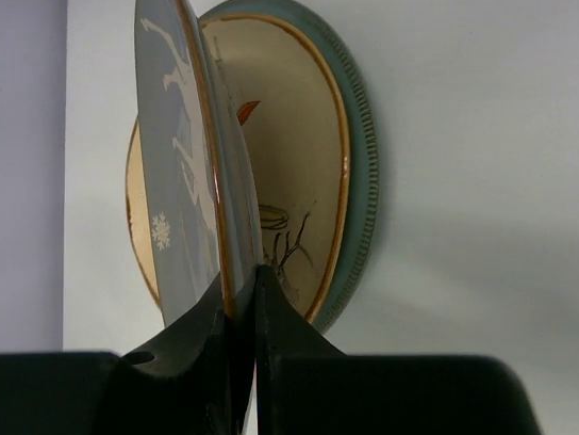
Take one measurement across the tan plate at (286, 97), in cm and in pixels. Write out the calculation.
Physical size ~ 14.3 cm
Opposite edges: (259, 14), (330, 278)
Size in pixels = sqrt((330 - 259)**2 + (278 - 14)**2) = 273 px
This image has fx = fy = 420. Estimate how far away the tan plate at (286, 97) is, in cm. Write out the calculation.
Depth = focal length * physical size / size in pixels = 420 * 14.3 / 273 = 22.0 cm
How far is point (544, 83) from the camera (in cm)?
15.8
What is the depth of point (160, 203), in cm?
21.0
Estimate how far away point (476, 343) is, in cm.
17.6
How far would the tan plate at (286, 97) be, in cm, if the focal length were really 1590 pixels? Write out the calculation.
Depth = focal length * physical size / size in pixels = 1590 * 14.3 / 273 = 83.3 cm
